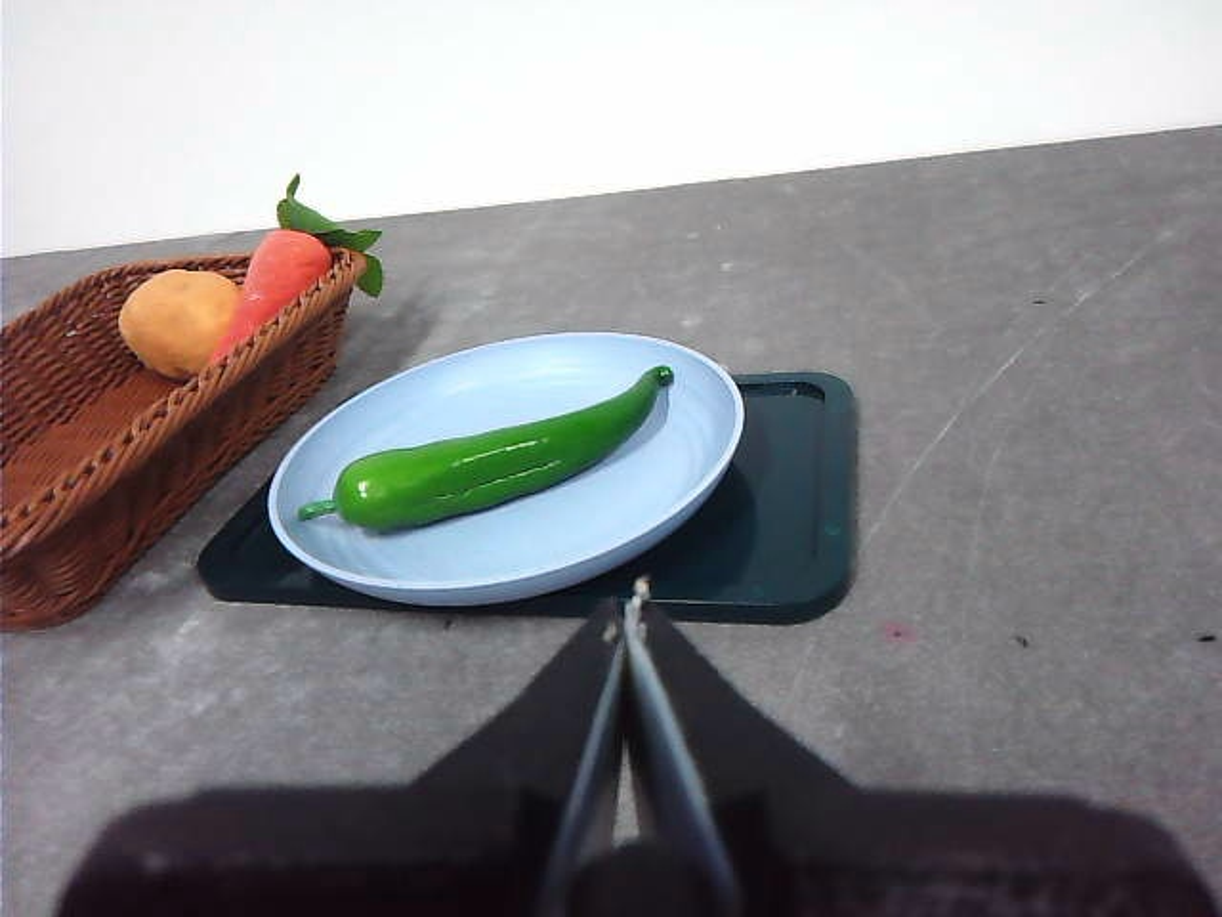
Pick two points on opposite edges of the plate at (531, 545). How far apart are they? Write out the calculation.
Actual size ≈ 18.6 cm
Edge pixels: (275, 533), (742, 408)
Apparent size = √((742 − 275)² + (533 − 408)²) = 483 px
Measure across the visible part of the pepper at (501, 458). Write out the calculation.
Actual size ≈ 15.0 cm
Edge pixels: (305, 519), (648, 414)
Apparent size = √((648 − 305)² + (519 − 414)²) = 359 px
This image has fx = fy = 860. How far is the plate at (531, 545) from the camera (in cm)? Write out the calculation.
Depth = focal length × actual size / apparent size = 860 × 18.6 / 483 = 33.1 cm
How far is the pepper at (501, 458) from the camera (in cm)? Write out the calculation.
Depth = focal length × actual size / apparent size = 860 × 15.0 / 359 = 35.9 cm
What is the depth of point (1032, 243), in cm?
51.7
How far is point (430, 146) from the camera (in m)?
0.736
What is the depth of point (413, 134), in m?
0.733
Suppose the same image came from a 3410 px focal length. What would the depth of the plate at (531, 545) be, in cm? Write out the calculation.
Depth = focal length × actual size / apparent size = 3410 × 18.6 / 483 = 131.3 cm
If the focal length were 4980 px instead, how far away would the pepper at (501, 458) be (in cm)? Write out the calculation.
Depth = focal length × actual size / apparent size = 4980 × 15.0 / 359 = 208.1 cm
